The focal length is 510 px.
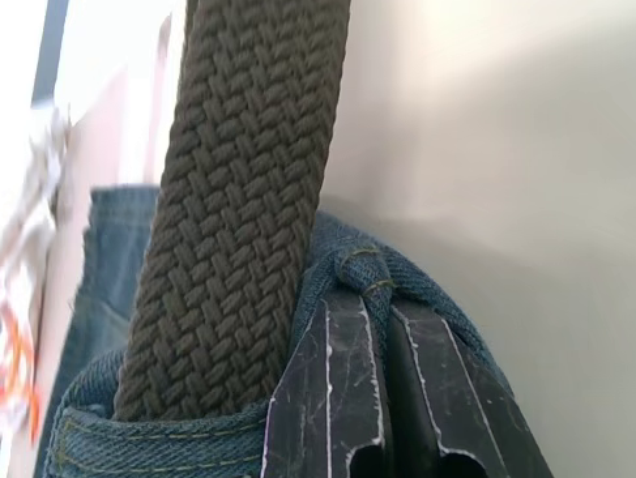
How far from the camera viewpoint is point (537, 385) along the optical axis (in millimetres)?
88

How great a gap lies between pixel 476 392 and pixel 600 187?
0.155 feet

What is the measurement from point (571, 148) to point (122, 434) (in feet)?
0.304

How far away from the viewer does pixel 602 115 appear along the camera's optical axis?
0.089 m

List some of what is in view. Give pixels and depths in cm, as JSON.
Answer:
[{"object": "braided belt", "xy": [246, 195], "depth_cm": 9.5}]

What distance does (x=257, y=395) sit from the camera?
8.6cm

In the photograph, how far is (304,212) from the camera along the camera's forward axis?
0.097 metres

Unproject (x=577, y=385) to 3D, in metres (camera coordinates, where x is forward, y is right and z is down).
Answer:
(0.084, 0.044, 0.025)

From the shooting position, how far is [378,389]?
6.3cm

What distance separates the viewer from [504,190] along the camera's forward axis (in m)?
0.101

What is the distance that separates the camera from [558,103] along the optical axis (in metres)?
0.096

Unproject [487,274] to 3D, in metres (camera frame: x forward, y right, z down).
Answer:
(0.100, 0.034, 0.007)

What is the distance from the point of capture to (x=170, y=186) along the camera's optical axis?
0.314 feet

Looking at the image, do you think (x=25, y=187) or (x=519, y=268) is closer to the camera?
(x=519, y=268)

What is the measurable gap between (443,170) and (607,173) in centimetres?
3.6

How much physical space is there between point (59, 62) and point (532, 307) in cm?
89.6

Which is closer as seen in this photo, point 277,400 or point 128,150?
point 277,400

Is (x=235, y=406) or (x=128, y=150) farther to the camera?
(x=128, y=150)
